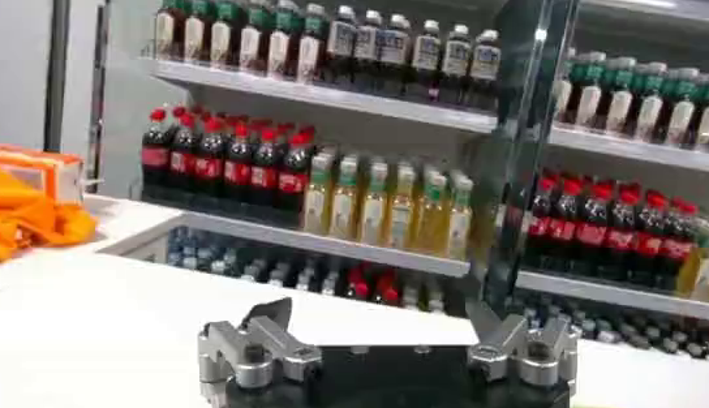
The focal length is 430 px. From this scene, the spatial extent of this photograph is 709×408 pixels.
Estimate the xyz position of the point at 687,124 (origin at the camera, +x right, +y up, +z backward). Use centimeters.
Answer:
(81.3, 19.4, -103.5)

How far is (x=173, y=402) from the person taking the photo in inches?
12.76

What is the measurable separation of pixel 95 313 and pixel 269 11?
856 millimetres

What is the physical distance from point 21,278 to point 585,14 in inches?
52.34

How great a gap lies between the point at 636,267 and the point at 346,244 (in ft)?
2.412

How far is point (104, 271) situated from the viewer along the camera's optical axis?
523 millimetres

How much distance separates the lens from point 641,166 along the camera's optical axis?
4.337 feet

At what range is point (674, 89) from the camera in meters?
1.036

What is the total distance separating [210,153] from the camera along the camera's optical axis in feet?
3.498

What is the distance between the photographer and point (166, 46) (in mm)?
1059

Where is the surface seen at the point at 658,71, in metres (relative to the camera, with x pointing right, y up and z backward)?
(0.744, 0.325, -1.035)

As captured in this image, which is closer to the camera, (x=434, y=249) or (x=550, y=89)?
(x=550, y=89)

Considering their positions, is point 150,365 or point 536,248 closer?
point 150,365

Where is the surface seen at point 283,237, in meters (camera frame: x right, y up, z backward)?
(-0.175, -0.083, -1.061)

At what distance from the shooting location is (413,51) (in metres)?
1.068

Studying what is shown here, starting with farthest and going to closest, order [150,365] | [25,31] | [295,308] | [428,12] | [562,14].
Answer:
[25,31], [428,12], [562,14], [295,308], [150,365]

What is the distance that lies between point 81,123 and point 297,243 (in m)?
1.170

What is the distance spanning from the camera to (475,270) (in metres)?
1.034

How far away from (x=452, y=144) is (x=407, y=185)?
346 mm

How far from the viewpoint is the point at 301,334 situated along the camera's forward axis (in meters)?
0.455

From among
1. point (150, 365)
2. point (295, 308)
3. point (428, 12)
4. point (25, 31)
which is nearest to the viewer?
point (150, 365)

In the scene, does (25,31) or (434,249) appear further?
(25,31)

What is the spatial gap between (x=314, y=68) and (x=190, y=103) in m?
0.546
